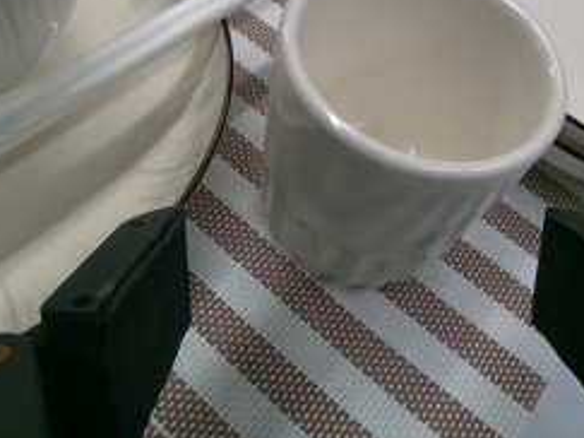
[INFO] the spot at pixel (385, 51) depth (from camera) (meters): 0.143
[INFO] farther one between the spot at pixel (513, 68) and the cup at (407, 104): cup at (407, 104)
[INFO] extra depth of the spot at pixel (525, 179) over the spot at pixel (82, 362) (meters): 0.114
